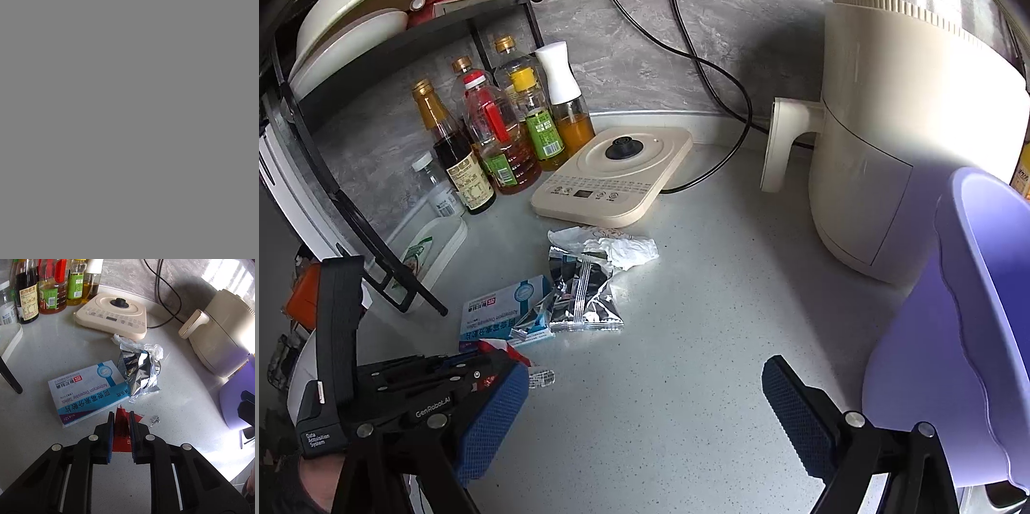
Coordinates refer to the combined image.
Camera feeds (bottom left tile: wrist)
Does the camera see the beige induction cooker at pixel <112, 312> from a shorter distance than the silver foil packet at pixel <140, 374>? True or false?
false
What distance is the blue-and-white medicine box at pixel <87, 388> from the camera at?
151 mm
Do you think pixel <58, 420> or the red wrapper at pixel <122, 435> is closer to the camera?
the red wrapper at pixel <122, 435>
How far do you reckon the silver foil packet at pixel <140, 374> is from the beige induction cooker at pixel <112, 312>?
197 mm
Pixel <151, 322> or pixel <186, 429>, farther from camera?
pixel <151, 322>
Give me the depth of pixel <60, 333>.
211 mm
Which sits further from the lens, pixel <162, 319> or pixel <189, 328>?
pixel <162, 319>
